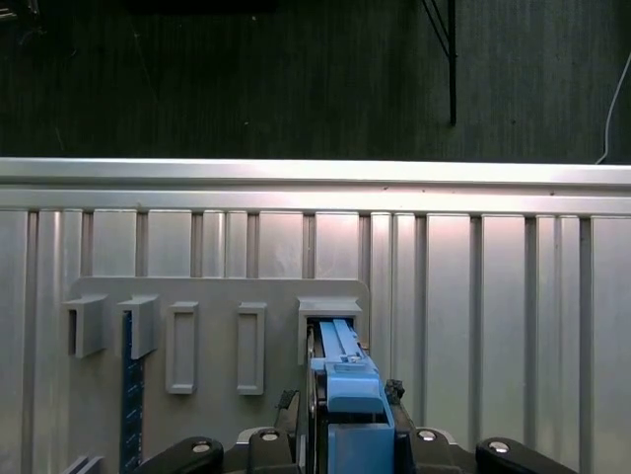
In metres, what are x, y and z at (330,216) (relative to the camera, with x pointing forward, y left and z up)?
(0.277, -0.011, 0.018)

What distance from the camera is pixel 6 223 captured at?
0.28 m

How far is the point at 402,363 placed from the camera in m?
0.28

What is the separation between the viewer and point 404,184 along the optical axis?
280 mm

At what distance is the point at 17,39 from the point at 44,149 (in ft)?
1.09

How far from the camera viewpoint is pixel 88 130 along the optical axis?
43.52 inches

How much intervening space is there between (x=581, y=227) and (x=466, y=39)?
41.65 inches

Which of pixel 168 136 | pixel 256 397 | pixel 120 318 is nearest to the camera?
pixel 120 318

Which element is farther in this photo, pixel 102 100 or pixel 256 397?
pixel 102 100

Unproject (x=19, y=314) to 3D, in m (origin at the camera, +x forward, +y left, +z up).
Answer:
(0.273, 0.210, -0.052)

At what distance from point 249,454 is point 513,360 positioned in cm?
24.1

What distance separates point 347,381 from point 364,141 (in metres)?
1.05

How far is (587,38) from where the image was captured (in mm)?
1141

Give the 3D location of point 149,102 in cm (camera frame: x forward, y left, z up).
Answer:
(110.7, 47.6, 39.8)

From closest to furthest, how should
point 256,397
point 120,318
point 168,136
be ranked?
point 120,318 < point 256,397 < point 168,136

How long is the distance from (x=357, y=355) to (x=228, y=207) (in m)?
0.15

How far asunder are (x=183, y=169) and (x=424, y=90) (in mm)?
1010

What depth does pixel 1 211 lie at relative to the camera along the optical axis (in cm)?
27.6

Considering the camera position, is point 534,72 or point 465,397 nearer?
point 465,397

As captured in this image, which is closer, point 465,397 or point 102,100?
point 465,397

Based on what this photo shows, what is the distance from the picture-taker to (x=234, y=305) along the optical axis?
0.871ft

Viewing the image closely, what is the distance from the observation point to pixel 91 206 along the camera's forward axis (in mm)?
276

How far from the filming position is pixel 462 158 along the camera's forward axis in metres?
1.12
